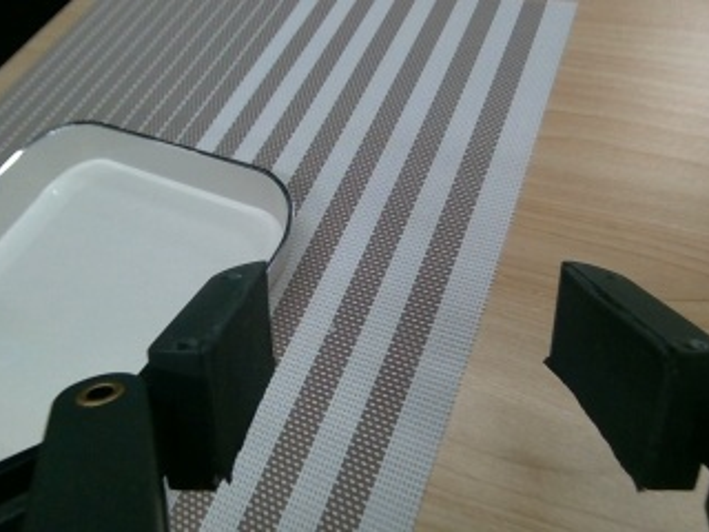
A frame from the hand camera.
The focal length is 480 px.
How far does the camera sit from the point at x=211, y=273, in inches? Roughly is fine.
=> 8 inches
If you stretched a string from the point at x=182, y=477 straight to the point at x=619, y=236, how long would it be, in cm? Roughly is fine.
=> 16 centimeters
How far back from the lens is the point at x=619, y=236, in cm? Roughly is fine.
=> 16 centimeters
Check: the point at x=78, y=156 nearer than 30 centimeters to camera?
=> yes
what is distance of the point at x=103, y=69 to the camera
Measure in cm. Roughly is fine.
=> 28 centimeters
